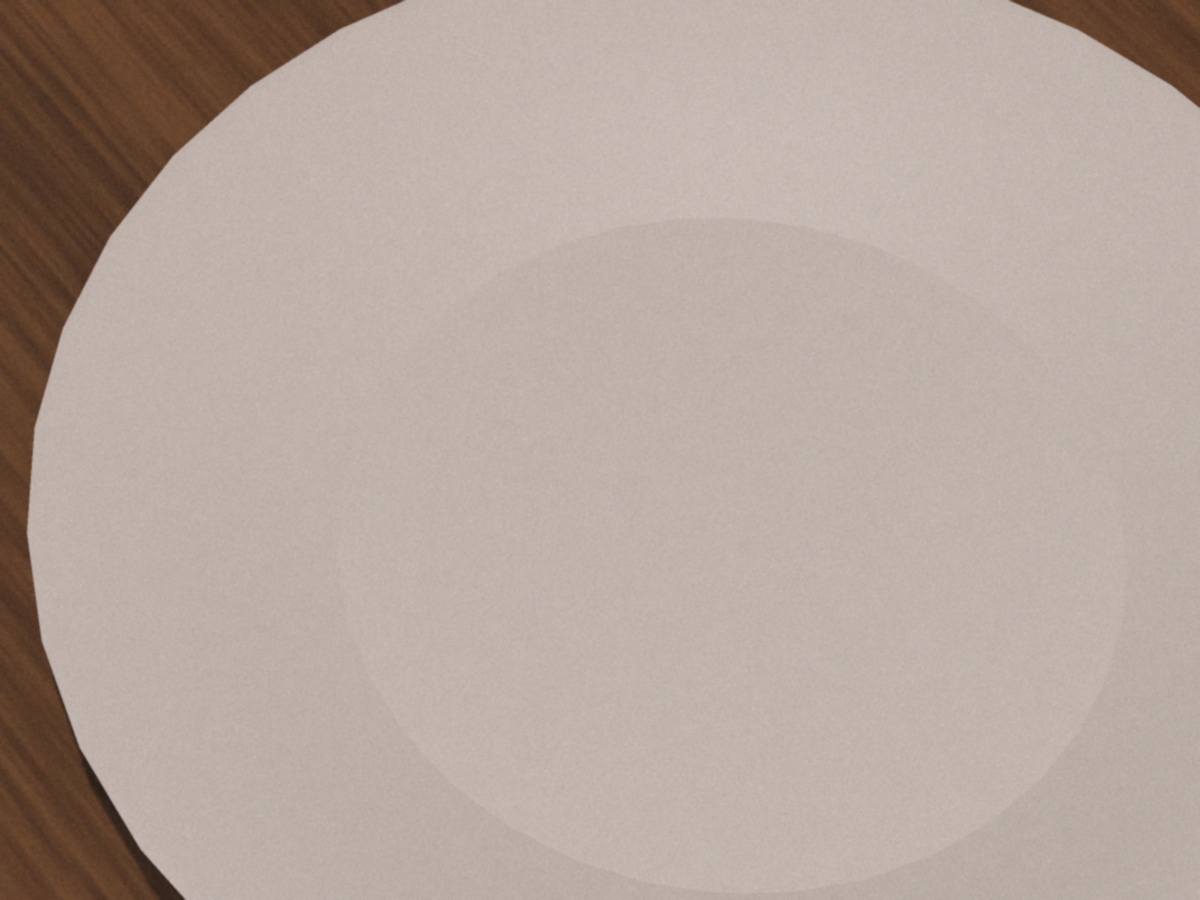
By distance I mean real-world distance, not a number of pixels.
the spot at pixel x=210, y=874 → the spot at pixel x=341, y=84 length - 15.9 centimetres
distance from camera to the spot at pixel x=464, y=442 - 57.5 centimetres
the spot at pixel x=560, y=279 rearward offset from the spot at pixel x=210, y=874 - 8.6 centimetres
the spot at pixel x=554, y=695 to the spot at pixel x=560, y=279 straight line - 8.5 centimetres
